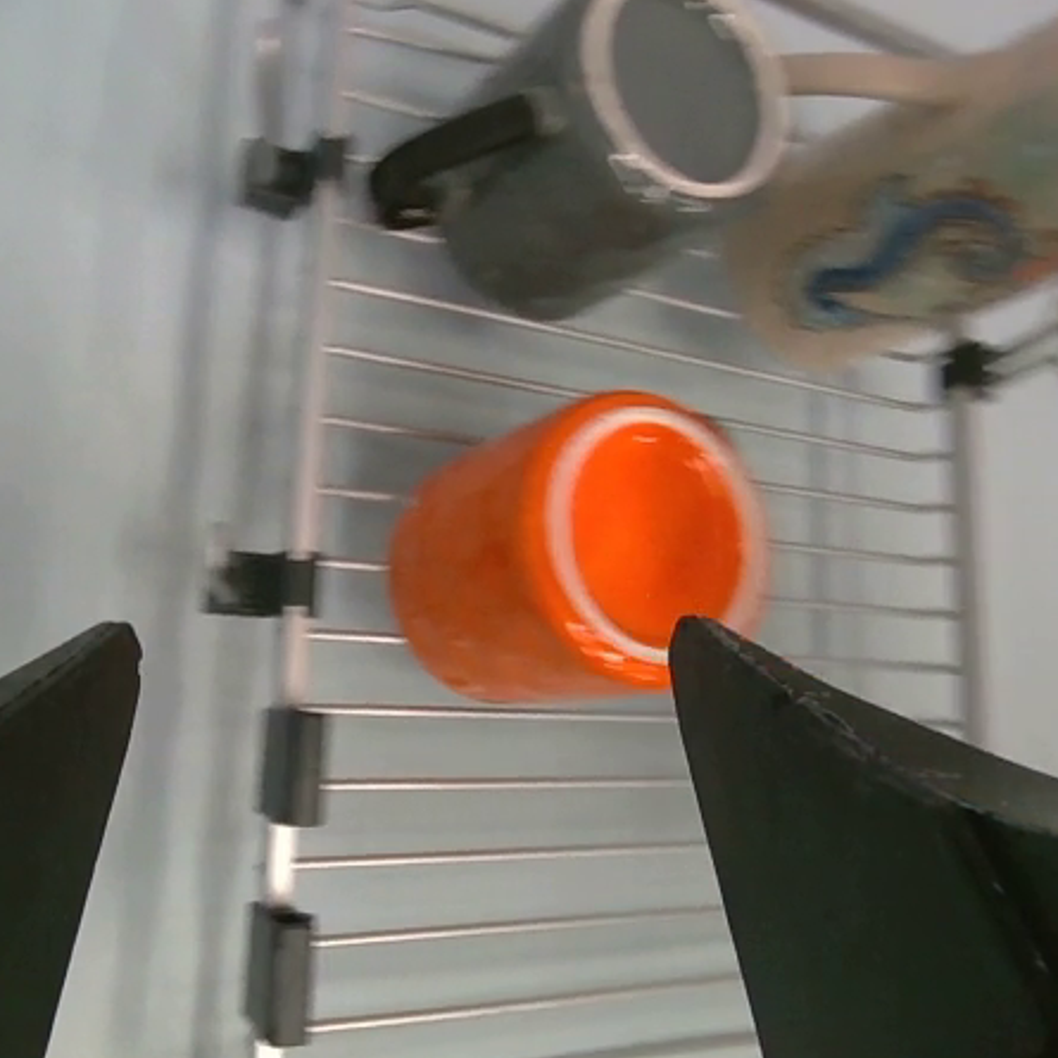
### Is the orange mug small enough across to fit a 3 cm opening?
no

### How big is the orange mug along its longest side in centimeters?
10.9 cm

